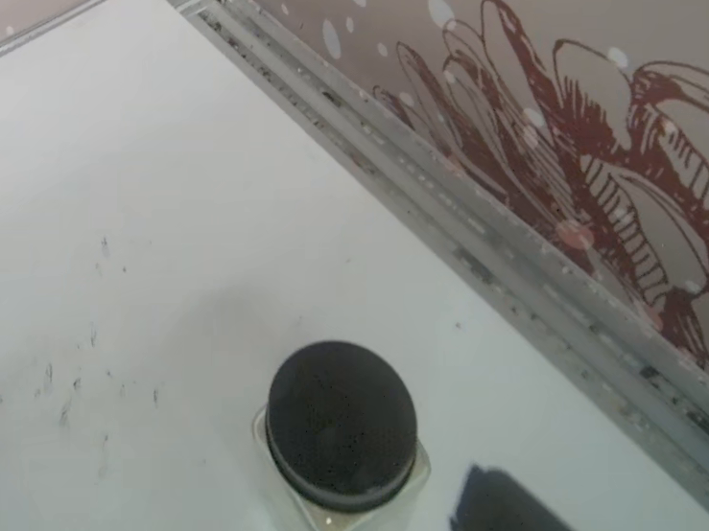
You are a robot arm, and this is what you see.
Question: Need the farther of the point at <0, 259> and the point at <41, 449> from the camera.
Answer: The point at <0, 259>

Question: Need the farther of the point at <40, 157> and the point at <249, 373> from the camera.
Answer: The point at <40, 157>

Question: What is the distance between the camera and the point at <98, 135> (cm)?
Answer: 38.4 cm

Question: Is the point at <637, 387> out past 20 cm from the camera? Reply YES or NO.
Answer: YES

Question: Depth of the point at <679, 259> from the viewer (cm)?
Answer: 35.9 cm

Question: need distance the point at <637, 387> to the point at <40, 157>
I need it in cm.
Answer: 33.0 cm

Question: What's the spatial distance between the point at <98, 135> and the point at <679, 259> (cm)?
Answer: 30.7 cm

